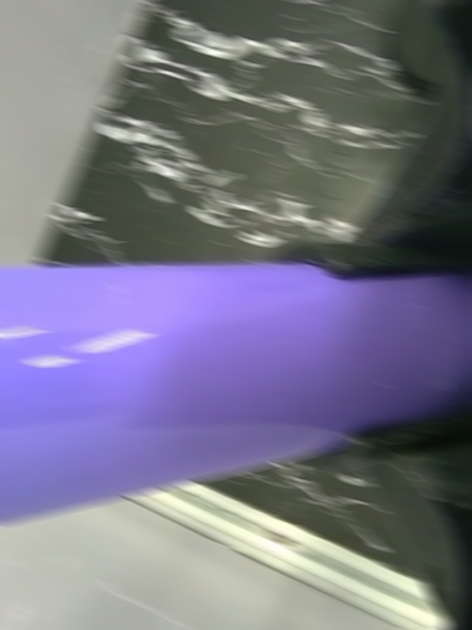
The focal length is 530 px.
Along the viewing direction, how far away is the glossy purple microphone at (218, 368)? approximately 3.4 inches
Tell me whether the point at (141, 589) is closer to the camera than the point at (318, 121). yes
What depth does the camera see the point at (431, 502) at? approximately 2.9 inches
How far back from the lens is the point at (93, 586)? approximately 13.5 inches
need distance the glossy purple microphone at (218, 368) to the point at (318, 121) approximately 17.0 inches
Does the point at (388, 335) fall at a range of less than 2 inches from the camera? no
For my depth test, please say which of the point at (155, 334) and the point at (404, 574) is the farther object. the point at (404, 574)
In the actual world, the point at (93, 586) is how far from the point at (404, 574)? approximately 9.3 inches
